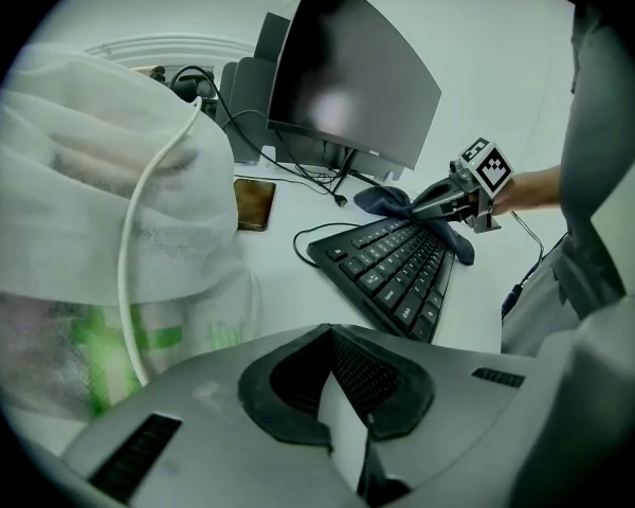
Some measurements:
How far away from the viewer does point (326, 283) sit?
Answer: 14.9 cm.
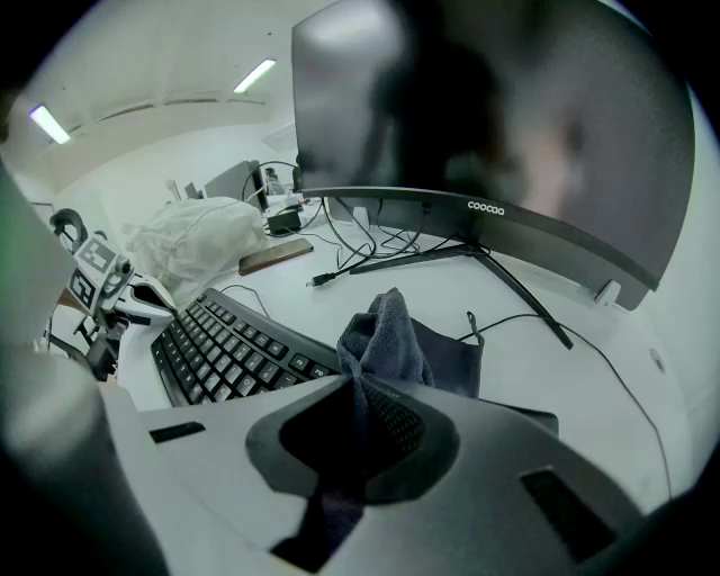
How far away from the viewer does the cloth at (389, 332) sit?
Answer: 11.4 cm.
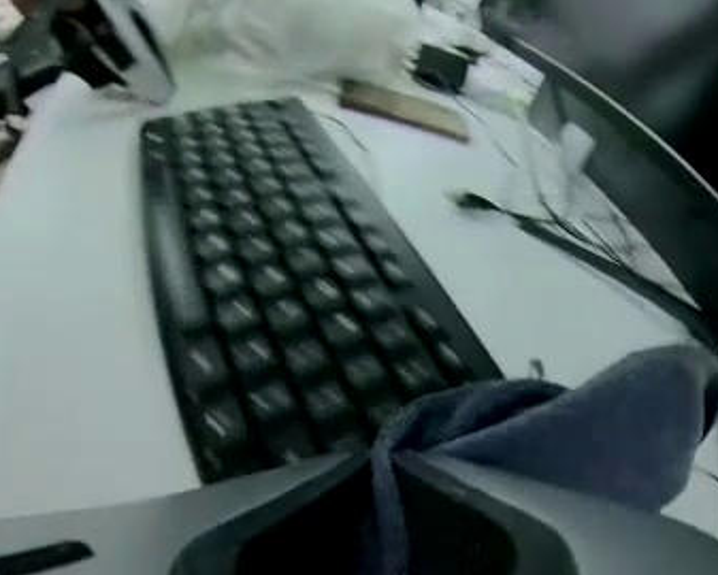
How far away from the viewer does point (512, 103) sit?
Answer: 43.1 cm.
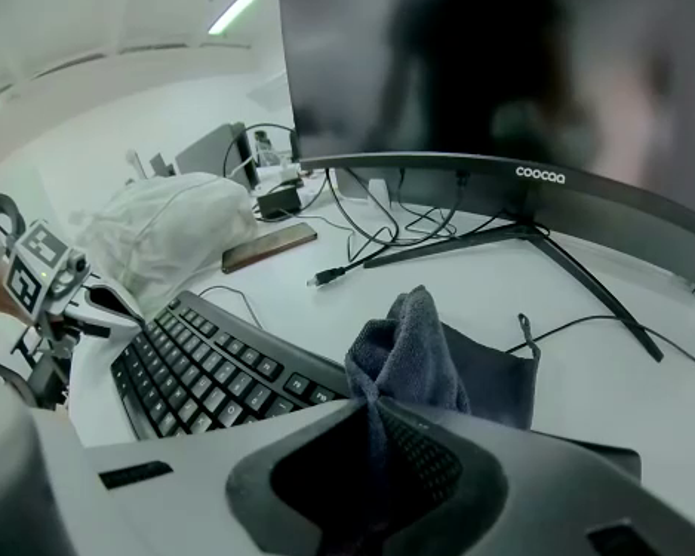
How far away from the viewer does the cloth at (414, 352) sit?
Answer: 10.9 cm.
